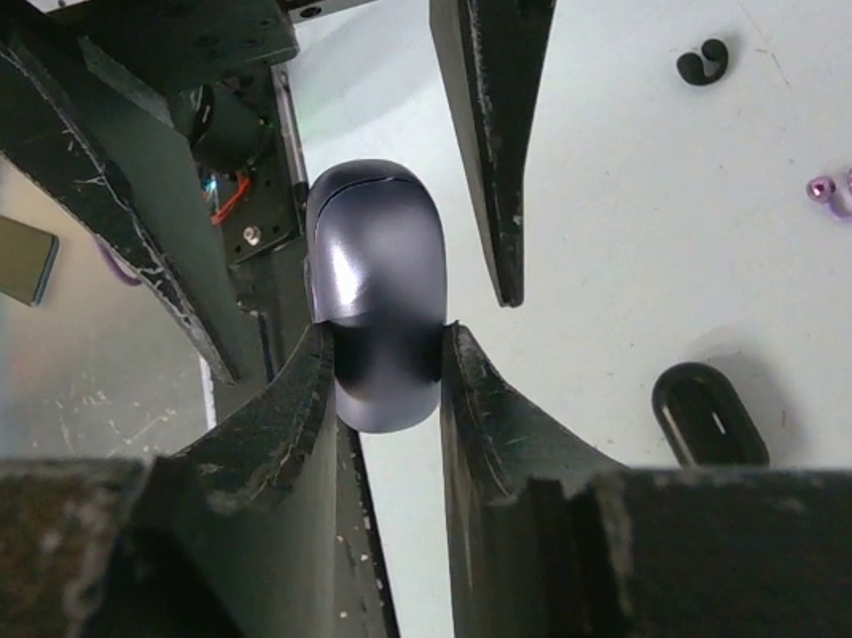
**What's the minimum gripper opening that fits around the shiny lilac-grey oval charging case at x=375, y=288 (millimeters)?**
29 millimeters

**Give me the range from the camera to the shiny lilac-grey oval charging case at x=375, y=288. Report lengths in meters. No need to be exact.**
0.13 meters

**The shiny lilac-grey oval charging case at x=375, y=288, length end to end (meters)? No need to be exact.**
0.06 meters

